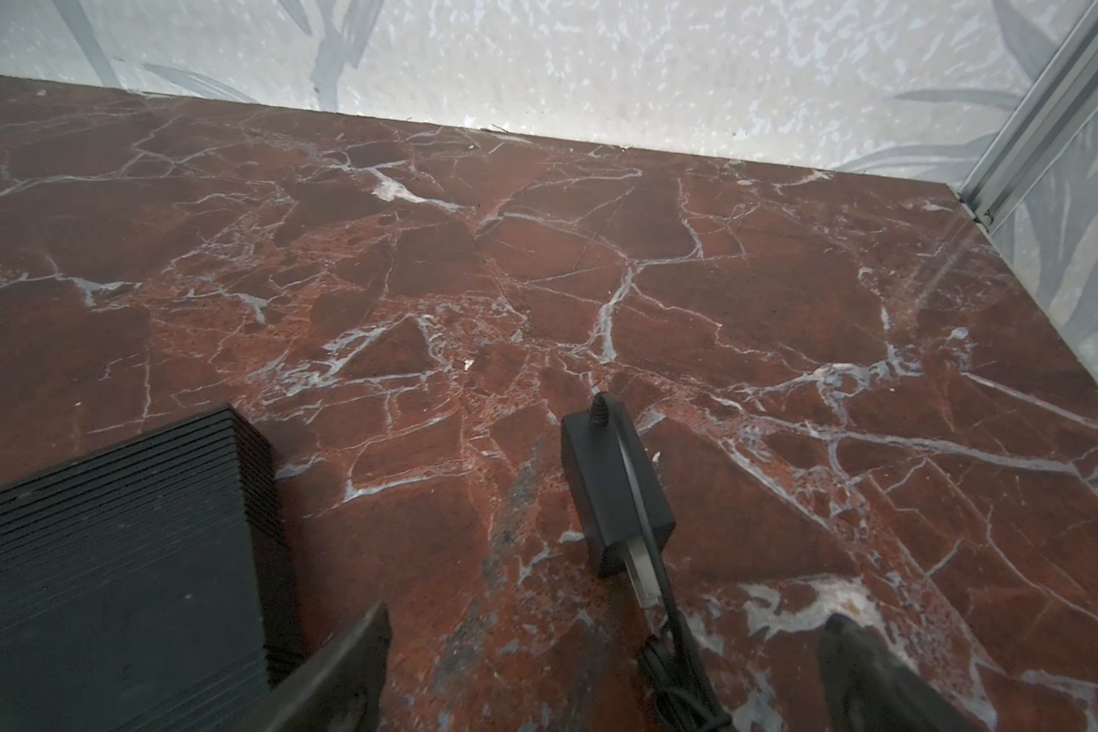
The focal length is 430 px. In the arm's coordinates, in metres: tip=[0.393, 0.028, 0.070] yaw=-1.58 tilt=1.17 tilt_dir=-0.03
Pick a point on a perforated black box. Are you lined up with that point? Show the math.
Perforated black box: at (150, 634)
Spot straight below the gripper: (581, 680)
Error right in the picture: about -0.121 m
Error up in the picture: about 0.006 m
Picture right, in the arm's axes = (cos(yaw), sin(yaw)) = (cos(-1.58), sin(-1.58)) = (-0.009, -1.000)
Picture up, in the arm's axes = (-sin(yaw), cos(yaw)) = (1.000, -0.009)
Move = error right * picture right + error up * picture up = -0.121 * (-0.009, -1.000) + 0.006 * (1.000, -0.009) = (0.007, 0.121) m
Goal = tip + move = (0.393, 0.028) + (0.007, 0.121) = (0.400, 0.149) m
Length of the move = sqrt(0.007^2 + 0.121^2) = 0.121 m
Lined up (within 0.02 m)? 0.121 >= 0.02, so no
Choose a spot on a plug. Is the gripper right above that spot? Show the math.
Plug: at (594, 464)
Spot straight below the gripper: (581, 680)
Error right in the picture: about 0.001 m
Error up in the picture: about 0.056 m
Picture right, in the arm's axes = (cos(yaw), sin(yaw)) = (cos(-1.58), sin(-1.58)) = (-0.009, -1.000)
Picture up, in the arm's axes = (-sin(yaw), cos(yaw)) = (1.000, -0.009)
Move = error right * picture right + error up * picture up = 0.001 * (-0.009, -1.000) + 0.056 * (1.000, -0.009) = (0.056, -0.002) m
Goal = tip + move = (0.393, 0.028) + (0.056, -0.002) = (0.449, 0.026) m
Length of the move = sqrt(0.056^2 + (-0.002)^2) = 0.056 m
Lined up (within 0.02 m)? 0.056 >= 0.02, so no
